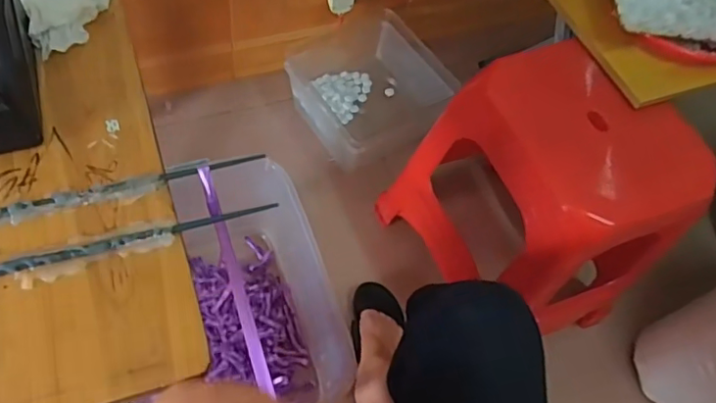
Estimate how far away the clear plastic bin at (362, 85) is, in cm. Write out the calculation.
Endpoints: (308, 125), (431, 51)
Real size ≈ 33.6 cm
Size in pixels = √((431 - 308)² + (125 - 51)²) = 144 px
Focal length ≈ 570 px
Distance from the camera = focal length × real size / size in pixels = 570 × 33.6 / 144 = 133.0 cm
